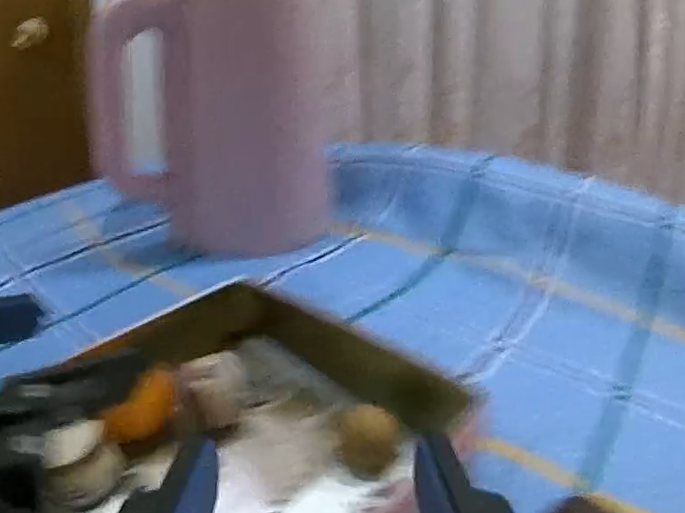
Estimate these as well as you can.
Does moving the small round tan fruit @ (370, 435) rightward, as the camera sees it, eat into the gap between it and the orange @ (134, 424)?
No.
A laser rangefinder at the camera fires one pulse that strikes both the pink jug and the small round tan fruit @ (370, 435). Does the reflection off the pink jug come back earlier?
No.
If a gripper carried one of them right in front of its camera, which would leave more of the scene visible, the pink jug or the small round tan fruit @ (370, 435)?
The small round tan fruit.
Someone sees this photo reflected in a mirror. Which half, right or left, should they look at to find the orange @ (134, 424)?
Right.
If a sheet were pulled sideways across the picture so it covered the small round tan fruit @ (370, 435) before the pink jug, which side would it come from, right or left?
Right.
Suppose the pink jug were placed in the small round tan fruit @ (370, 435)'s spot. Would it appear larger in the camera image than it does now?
Yes.
